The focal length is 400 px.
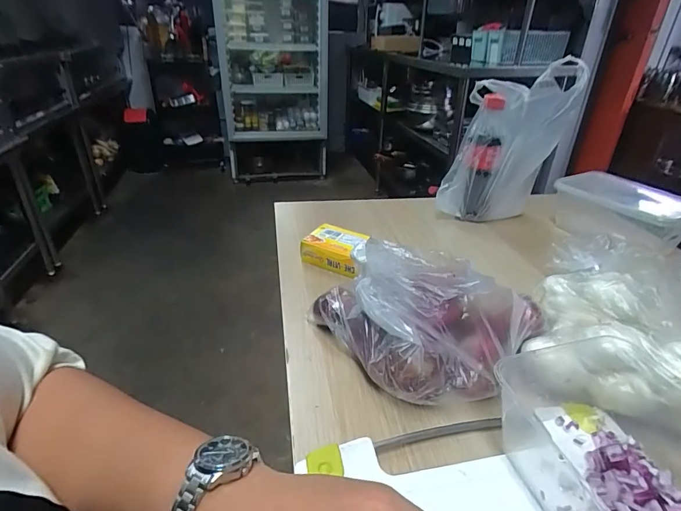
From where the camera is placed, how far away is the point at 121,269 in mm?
1913

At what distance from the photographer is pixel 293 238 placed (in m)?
0.688

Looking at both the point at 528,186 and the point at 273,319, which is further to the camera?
the point at 273,319

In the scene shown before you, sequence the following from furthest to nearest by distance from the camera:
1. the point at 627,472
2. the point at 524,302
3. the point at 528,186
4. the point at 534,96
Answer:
the point at 528,186
the point at 534,96
the point at 524,302
the point at 627,472

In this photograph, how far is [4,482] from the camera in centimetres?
19.6

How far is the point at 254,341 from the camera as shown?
4.814ft

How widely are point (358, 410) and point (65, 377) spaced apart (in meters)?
0.227

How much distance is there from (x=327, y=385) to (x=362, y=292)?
8.7 cm

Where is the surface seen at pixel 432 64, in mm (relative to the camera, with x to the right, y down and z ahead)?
(454, -946, 1964)

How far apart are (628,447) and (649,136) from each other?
5.379 feet

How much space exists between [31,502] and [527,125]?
0.628 m

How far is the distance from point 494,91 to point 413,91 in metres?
1.529

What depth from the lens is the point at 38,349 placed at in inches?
11.95

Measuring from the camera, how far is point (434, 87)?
202.9 cm

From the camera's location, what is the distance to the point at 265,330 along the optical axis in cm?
147.0

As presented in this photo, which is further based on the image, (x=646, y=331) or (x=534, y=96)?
(x=534, y=96)

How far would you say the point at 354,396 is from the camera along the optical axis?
337 mm

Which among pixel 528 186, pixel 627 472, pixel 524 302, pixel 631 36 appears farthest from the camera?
pixel 631 36

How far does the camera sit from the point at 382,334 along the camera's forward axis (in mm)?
345

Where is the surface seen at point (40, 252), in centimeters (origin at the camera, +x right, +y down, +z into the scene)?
(-123.4, -1.1, 163.3)

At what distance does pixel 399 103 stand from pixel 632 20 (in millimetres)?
1115

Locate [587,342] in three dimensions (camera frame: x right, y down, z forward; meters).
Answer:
(0.195, 0.068, 0.312)

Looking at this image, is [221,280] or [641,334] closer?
[641,334]
